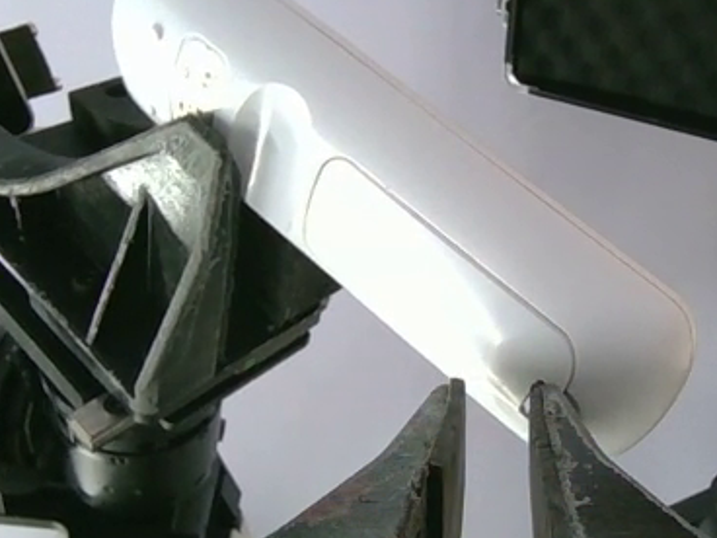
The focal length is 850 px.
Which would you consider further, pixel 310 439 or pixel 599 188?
pixel 310 439

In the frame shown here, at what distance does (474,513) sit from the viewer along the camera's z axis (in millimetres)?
748

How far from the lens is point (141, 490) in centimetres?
31.7

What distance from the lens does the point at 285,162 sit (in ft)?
0.561

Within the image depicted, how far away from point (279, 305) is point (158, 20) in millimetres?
80

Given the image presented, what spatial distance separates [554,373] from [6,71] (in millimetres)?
225

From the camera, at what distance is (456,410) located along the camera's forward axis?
12.8cm

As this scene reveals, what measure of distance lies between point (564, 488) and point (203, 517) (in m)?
0.297

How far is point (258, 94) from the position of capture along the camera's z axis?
0.554 feet

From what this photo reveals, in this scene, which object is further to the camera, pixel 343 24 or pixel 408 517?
pixel 343 24

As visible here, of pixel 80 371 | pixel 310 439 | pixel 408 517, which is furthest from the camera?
pixel 310 439

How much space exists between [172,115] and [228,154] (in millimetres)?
21

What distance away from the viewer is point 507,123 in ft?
2.172

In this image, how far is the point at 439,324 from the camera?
15.5 centimetres

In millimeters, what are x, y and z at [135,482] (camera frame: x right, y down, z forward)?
(-76, 75, 312)

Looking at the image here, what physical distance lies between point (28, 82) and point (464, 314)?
21.3 centimetres

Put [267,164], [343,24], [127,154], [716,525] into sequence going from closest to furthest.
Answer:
1. [267,164]
2. [127,154]
3. [716,525]
4. [343,24]

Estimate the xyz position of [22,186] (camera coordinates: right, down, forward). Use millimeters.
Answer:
(-80, -20, 224)

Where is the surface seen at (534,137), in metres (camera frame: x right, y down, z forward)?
(0.142, -0.105, 0.662)

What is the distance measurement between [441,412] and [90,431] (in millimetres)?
126

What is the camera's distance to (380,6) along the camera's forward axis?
0.649m

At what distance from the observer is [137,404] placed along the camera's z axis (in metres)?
0.215

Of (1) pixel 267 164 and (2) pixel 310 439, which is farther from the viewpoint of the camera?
(2) pixel 310 439
